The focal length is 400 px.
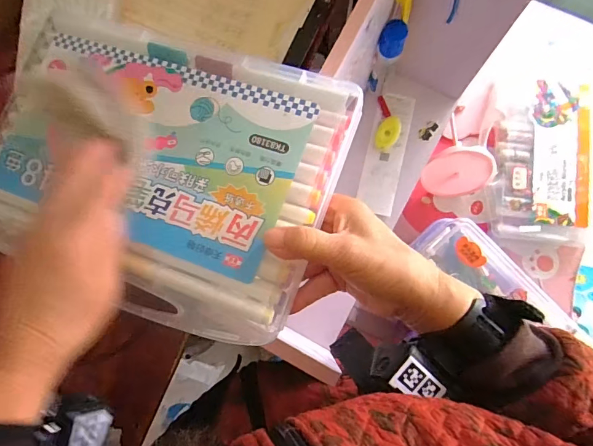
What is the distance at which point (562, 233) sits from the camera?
24.43 inches

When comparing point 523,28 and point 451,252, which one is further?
point 523,28

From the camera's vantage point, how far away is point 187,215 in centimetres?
27.9

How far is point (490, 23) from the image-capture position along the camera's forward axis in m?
0.42

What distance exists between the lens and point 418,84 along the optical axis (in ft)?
1.76

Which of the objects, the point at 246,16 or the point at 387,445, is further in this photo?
the point at 246,16

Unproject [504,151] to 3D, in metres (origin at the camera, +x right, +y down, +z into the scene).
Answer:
(0.331, -0.113, 0.655)

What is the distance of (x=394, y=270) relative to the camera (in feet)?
0.82

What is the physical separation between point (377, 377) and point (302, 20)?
1.046ft

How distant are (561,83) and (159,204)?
696 mm

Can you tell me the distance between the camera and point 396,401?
21.5 cm

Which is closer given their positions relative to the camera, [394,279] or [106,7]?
[394,279]

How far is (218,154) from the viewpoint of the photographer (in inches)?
11.27

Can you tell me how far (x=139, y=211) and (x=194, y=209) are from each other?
4.2 cm

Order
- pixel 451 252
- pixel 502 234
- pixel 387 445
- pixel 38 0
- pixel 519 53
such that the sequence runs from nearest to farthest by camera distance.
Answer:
pixel 387 445
pixel 38 0
pixel 451 252
pixel 502 234
pixel 519 53

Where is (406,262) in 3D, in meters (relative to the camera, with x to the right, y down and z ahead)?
(0.071, 0.026, 0.257)

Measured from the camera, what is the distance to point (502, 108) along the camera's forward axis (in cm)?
66.7

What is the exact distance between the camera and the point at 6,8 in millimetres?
374

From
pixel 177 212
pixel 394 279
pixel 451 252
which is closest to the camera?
pixel 394 279

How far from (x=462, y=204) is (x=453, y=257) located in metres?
0.14

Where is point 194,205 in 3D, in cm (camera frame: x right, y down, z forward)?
(-7.3, -1.2, 28.0)

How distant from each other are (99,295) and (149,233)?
5.6 centimetres

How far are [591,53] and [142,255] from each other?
824 mm
